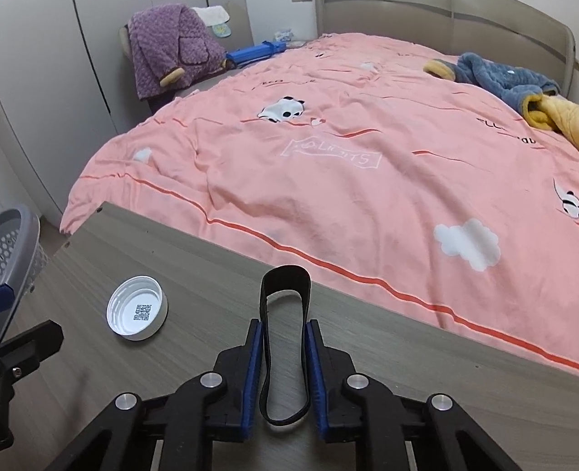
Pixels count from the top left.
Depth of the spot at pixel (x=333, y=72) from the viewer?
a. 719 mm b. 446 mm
a. 719 mm
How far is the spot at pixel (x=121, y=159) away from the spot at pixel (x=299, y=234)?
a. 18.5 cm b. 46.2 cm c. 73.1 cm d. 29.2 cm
b. 46.2 cm
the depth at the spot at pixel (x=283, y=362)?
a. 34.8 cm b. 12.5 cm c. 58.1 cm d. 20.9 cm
b. 12.5 cm
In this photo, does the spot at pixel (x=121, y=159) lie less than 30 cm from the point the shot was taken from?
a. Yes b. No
b. No
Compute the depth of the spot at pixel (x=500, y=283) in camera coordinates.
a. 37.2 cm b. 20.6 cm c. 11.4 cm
b. 20.6 cm
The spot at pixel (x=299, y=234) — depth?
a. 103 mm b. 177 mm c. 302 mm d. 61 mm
c. 302 mm
